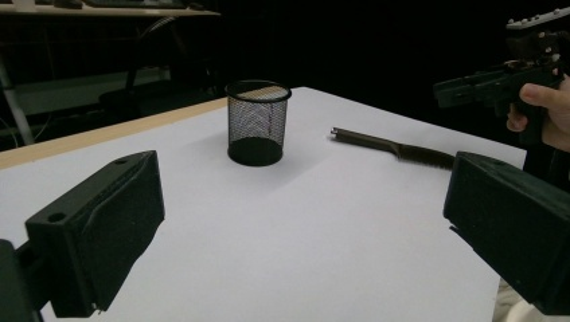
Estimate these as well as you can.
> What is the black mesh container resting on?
a white tabletop
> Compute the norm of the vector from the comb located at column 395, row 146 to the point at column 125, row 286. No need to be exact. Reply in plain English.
In the real scene, the comb located at column 395, row 146 and the point at column 125, row 286 are separated by 41 cm, point to point.
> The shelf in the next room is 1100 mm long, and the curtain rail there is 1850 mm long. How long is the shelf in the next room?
1100 mm
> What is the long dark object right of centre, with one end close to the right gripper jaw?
a comb or brush
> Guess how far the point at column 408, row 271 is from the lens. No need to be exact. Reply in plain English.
From the lens, the point at column 408, row 271 is about 27 cm away.
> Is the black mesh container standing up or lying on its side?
standing up
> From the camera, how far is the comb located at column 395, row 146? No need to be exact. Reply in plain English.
The comb located at column 395, row 146 appears at a camera distance of 48 cm.
